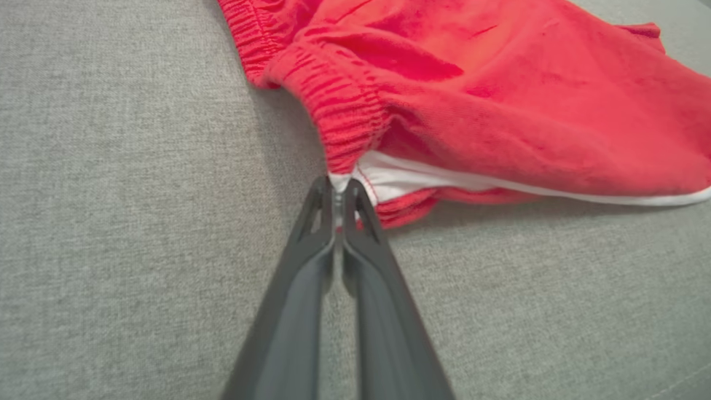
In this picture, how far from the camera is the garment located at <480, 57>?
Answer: 18.8 cm
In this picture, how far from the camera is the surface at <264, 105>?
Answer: 15.0 cm
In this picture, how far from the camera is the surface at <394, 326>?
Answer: 6.5 cm
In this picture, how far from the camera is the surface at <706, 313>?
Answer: 17.6 cm
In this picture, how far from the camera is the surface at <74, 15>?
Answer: 14.7 cm
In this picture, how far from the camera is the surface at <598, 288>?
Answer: 16.1 cm
